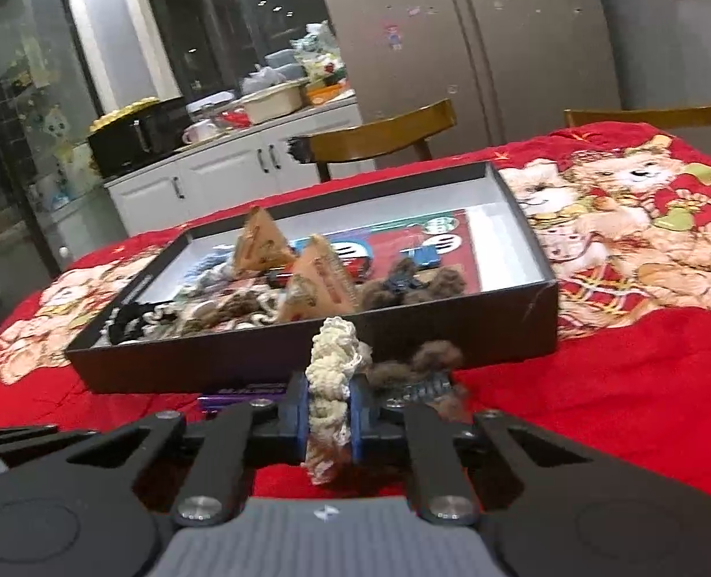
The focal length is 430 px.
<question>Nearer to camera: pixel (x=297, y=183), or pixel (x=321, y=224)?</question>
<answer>pixel (x=321, y=224)</answer>
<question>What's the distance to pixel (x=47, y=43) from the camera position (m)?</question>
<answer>approximately 1.59 m</answer>
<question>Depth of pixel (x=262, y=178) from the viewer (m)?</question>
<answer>approximately 1.81 m</answer>
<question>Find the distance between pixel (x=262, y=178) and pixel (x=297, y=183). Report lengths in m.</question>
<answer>approximately 0.16 m</answer>
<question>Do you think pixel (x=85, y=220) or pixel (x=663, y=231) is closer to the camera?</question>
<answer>pixel (x=663, y=231)</answer>
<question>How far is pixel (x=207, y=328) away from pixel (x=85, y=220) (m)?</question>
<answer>approximately 2.13 m</answer>
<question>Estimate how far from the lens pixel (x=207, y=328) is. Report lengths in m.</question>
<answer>approximately 0.30 m</answer>
